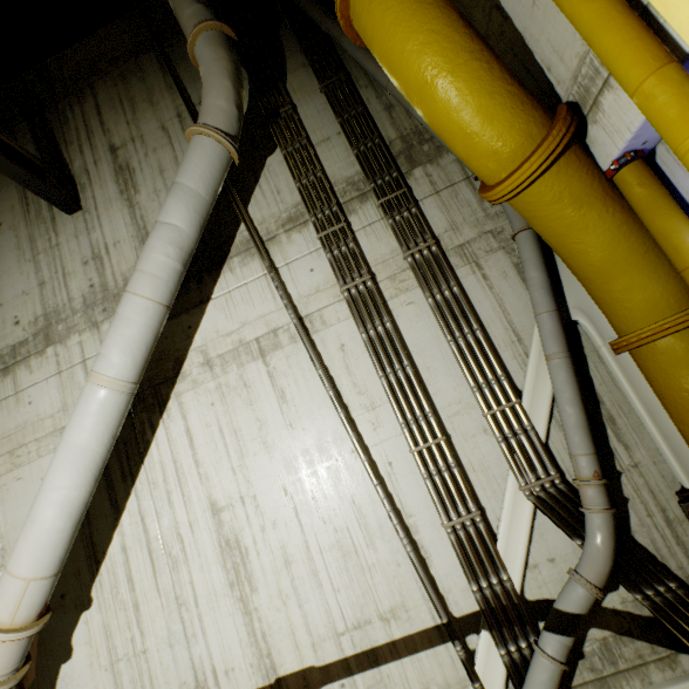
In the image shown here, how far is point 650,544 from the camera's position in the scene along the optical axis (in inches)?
149

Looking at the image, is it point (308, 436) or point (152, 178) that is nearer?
point (308, 436)

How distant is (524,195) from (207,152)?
3420 mm

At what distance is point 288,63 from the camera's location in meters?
5.99

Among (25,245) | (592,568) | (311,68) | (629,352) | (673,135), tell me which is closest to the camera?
(673,135)

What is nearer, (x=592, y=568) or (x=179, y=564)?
(x=592, y=568)

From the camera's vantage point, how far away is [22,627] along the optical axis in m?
3.62

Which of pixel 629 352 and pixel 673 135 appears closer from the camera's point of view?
pixel 673 135

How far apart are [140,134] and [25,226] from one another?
2.49 meters

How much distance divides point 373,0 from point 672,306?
3807mm

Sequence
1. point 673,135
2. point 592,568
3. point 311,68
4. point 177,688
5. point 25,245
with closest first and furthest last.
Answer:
1. point 673,135
2. point 592,568
3. point 177,688
4. point 311,68
5. point 25,245

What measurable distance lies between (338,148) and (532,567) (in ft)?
19.0

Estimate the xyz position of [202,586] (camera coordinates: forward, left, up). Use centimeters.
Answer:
(447, 173, -295)

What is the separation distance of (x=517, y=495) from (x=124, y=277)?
6.05m

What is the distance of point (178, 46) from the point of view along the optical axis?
6516mm

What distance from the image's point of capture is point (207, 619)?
14.4 ft

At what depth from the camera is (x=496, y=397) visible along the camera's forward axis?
435 centimetres

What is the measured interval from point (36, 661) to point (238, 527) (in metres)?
3.16

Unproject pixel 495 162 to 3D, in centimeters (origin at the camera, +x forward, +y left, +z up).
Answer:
(348, -138, 166)

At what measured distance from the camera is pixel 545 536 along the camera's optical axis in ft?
13.0

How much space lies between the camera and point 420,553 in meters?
4.14

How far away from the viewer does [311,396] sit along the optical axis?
475 centimetres

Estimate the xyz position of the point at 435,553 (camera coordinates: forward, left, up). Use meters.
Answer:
(4.11, -1.00, -2.31)
